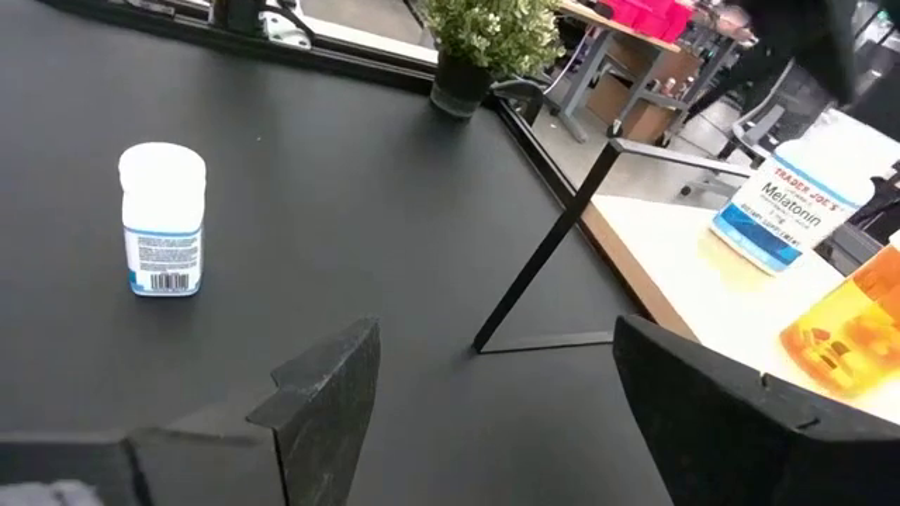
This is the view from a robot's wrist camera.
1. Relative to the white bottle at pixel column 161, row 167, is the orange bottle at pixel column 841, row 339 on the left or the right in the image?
right
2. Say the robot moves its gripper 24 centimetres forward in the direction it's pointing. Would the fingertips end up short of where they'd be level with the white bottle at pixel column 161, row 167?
no
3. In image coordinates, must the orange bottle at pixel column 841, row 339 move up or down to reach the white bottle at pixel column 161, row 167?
up
